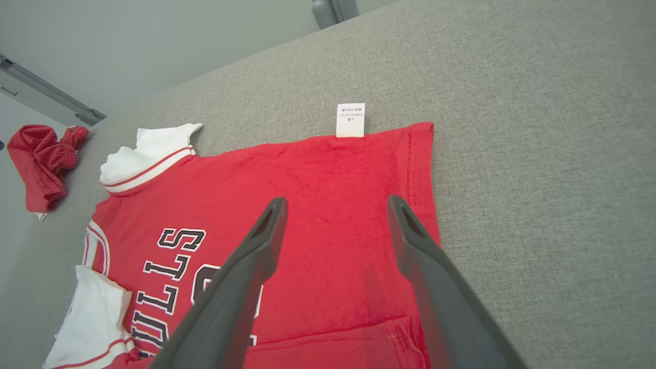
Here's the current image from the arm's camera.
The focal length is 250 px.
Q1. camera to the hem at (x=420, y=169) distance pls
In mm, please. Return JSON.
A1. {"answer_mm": 188}

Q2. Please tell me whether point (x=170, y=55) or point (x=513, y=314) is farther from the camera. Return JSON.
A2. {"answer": "point (x=170, y=55)"}

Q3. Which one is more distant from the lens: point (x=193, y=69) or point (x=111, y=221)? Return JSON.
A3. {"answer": "point (x=193, y=69)"}

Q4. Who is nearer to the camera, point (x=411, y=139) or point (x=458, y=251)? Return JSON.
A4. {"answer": "point (x=458, y=251)"}

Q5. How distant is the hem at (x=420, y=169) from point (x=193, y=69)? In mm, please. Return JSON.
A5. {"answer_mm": 892}

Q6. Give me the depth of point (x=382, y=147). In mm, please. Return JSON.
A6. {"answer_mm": 223}

